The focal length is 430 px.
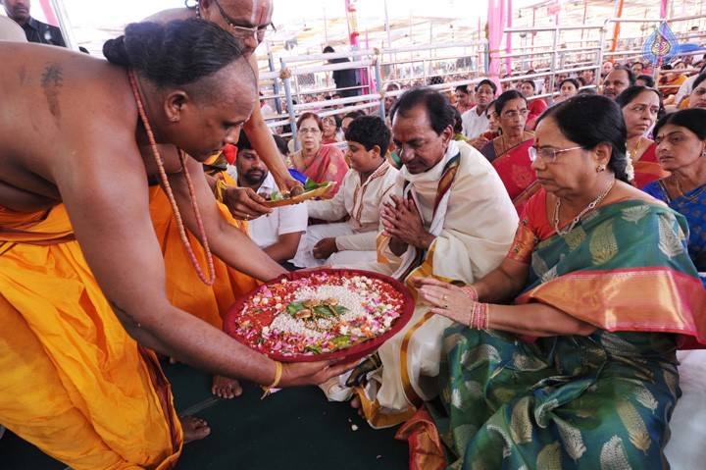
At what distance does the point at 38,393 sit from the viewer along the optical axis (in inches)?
63.5

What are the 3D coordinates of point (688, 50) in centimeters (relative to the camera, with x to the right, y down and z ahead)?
(856, -470, 1107)

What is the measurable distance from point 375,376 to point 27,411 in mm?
1427

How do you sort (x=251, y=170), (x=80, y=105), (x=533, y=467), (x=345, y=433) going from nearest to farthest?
(x=80, y=105) < (x=533, y=467) < (x=345, y=433) < (x=251, y=170)

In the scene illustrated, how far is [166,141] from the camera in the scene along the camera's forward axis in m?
1.33

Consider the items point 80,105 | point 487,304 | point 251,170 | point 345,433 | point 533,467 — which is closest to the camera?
point 80,105

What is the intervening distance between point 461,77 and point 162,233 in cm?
1128

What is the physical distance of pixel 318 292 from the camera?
5.98 ft

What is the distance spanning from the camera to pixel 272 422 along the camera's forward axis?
2.17 metres

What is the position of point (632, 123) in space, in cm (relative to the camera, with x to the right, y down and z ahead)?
(219, -88, 340)

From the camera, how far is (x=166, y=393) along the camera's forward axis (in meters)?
2.01

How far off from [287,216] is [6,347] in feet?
6.59

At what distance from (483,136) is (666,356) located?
3602 millimetres

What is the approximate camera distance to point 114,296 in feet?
3.94

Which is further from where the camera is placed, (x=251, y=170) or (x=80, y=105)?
(x=251, y=170)

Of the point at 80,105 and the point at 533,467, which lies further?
the point at 533,467

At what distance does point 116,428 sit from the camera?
1725 mm

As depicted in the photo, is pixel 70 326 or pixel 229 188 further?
pixel 229 188

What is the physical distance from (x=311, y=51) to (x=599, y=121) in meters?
20.1

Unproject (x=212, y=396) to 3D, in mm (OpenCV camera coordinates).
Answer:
(-782, 899, 2414)

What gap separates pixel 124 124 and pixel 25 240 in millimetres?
808

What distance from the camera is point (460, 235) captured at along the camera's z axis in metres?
2.22

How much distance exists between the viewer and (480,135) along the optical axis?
489 cm
